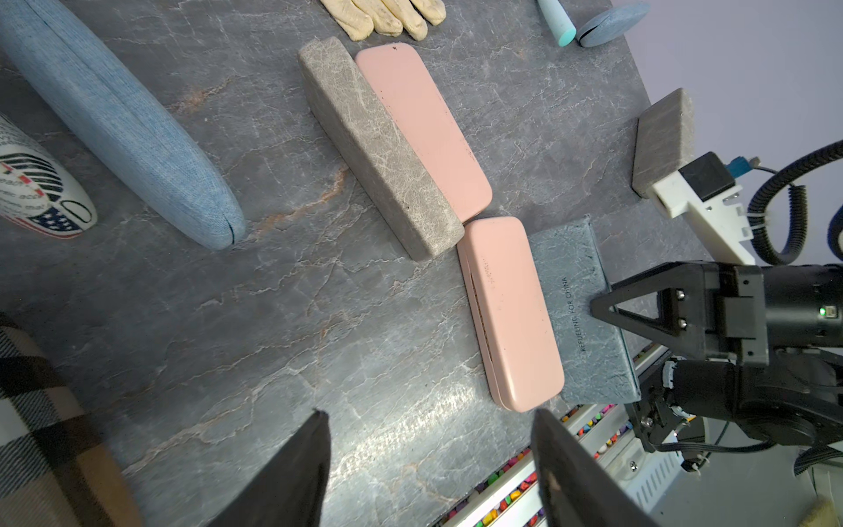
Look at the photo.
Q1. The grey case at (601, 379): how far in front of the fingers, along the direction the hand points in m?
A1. 0.139

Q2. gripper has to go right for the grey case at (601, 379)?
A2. Yes

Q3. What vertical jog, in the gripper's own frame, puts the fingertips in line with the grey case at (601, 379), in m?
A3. down 0.133

